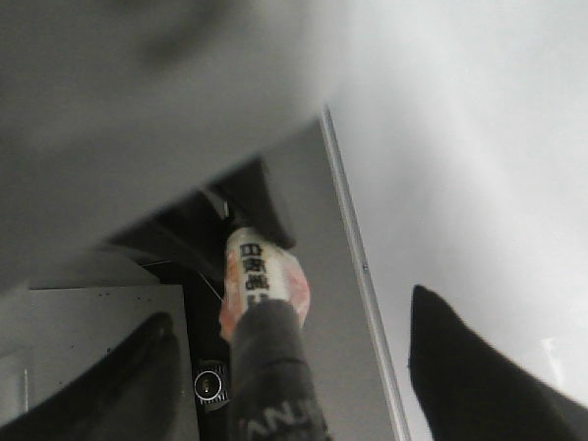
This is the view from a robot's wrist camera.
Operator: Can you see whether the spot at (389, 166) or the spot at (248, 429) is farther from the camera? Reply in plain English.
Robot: Given the spot at (389, 166) and the spot at (248, 429), the farther one from the lens is the spot at (389, 166).
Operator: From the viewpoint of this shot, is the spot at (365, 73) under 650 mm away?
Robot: yes
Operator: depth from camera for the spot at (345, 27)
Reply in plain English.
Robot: Looking through the camera, the spot at (345, 27) is about 439 mm away.
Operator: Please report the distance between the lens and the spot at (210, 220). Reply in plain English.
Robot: The range from the camera to the spot at (210, 220) is 146 mm.
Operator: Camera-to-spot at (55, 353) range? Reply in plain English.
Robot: In camera coordinates, the spot at (55, 353) has a depth of 569 mm.
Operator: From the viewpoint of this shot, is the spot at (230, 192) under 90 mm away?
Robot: no
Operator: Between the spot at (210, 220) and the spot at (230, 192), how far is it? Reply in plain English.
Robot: Straight-line distance, the spot at (230, 192) to the spot at (210, 220): 26 mm.
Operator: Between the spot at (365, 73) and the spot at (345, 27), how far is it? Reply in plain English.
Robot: distance from the spot at (345, 27) to the spot at (365, 73) is roughly 56 mm
